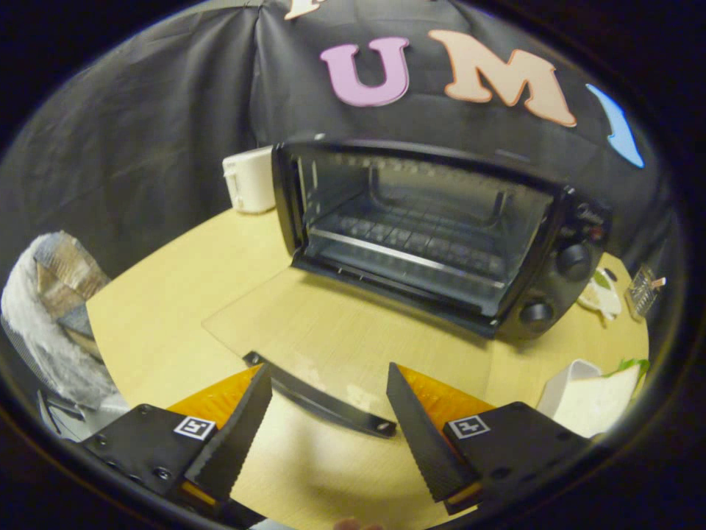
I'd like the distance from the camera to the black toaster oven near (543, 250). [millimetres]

About 142 millimetres from the camera.

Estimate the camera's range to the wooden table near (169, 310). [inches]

I'd say 11 inches.

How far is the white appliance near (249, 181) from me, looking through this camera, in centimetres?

Close to 43 centimetres.

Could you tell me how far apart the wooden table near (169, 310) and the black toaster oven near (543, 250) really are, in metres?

Roughly 0.44 metres in a straight line.

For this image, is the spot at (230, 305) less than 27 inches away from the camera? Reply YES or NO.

YES

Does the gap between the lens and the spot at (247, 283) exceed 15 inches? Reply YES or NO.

NO

